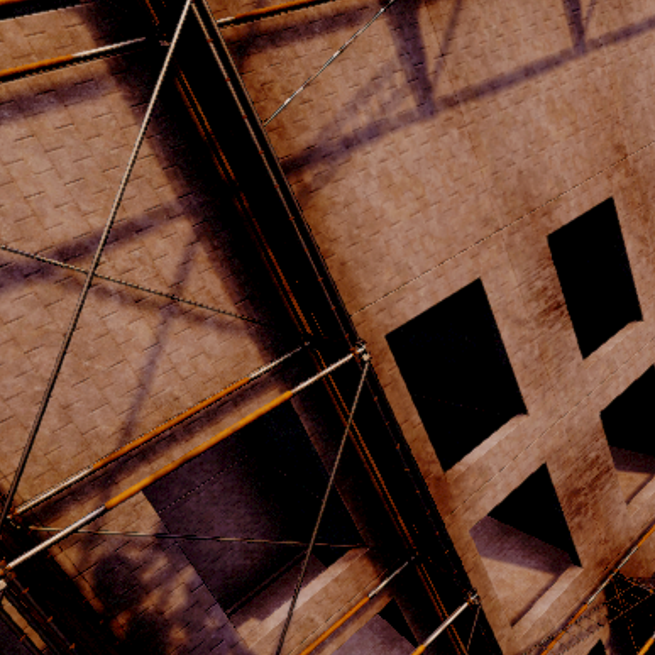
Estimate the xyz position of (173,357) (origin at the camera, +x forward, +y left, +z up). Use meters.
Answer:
(7.16, 1.89, -0.42)

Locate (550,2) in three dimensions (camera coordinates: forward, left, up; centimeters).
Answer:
(982, -408, 585)

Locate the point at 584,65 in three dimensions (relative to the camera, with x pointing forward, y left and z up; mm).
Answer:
(10257, -4976, 5022)

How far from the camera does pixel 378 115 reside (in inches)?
329

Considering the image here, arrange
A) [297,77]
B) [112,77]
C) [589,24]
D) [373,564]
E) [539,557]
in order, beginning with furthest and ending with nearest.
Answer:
[539,557] > [589,24] > [373,564] > [297,77] > [112,77]

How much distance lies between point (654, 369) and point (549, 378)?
363 centimetres

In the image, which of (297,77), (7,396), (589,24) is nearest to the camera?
(7,396)

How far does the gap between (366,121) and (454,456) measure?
371 inches

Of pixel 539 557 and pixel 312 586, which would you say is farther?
pixel 539 557

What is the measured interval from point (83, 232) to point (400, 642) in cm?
1068

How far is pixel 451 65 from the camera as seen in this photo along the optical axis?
8901mm

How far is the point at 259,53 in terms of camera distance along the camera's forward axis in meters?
7.58

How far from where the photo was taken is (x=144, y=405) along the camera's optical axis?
703 centimetres

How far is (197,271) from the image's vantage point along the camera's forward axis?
7276 millimetres

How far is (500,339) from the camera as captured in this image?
9.60 m

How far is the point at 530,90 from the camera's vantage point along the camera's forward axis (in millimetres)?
9665

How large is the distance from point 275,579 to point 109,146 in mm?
13466

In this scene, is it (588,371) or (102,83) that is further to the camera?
(588,371)

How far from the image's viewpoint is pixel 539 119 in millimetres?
9779

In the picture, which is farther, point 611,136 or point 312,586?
point 611,136

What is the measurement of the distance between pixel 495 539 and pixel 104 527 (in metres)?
10.2

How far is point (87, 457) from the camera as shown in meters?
6.77

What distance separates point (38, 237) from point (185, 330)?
71.8 inches
